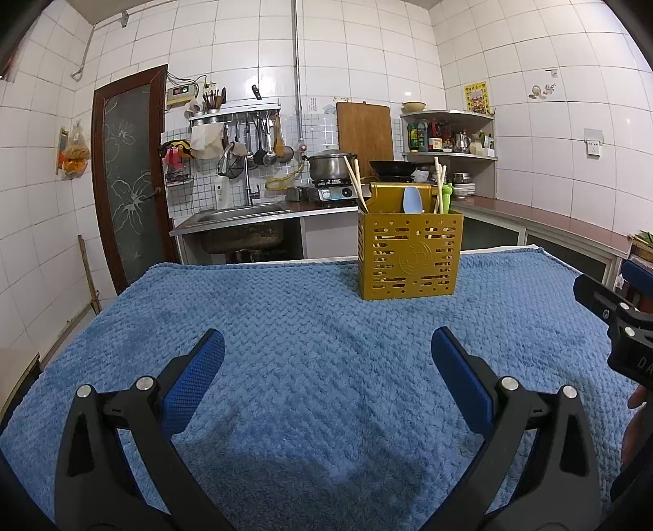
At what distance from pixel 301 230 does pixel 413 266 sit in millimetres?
878

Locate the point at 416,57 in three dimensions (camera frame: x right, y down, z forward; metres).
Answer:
(0.791, -1.772, 1.567)

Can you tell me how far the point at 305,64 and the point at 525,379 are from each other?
1.958 meters

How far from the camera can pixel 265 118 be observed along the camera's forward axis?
1.385 metres

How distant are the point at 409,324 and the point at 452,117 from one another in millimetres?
1861

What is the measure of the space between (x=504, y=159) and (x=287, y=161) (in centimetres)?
156.1

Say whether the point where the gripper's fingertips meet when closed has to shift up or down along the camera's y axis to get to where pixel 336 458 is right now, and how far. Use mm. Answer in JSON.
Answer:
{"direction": "down", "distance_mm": 113}

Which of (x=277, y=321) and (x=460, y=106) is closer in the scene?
(x=277, y=321)

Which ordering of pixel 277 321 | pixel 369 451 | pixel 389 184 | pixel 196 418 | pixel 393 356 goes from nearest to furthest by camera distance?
pixel 369 451, pixel 196 418, pixel 393 356, pixel 277 321, pixel 389 184

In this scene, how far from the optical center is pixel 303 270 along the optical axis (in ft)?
1.599

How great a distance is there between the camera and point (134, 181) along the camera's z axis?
4.320 feet

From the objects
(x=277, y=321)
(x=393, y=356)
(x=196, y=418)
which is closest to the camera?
(x=196, y=418)

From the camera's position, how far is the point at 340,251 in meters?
1.316

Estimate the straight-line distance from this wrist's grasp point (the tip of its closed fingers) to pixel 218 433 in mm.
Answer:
147

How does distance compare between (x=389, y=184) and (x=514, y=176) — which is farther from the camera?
(x=514, y=176)

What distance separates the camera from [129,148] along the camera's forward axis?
122.5 centimetres

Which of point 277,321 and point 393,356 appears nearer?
point 393,356

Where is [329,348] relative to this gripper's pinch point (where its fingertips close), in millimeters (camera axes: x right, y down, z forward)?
(4, 64, 142)

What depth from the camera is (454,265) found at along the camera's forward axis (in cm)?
35.3

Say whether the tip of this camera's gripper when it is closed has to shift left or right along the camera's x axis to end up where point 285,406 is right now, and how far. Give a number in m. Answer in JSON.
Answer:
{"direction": "left", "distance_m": 0.036}

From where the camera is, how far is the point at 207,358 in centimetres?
9.1

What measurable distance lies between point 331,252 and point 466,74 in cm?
190.0

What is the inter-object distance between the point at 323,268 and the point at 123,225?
5.671 feet

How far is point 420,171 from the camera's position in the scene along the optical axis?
172.2 centimetres

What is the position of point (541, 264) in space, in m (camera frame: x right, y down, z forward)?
(0.516, 0.009, 0.439)

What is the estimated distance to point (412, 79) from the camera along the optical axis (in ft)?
5.341

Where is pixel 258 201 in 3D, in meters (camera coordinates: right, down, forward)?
(-0.434, -0.374, 1.544)
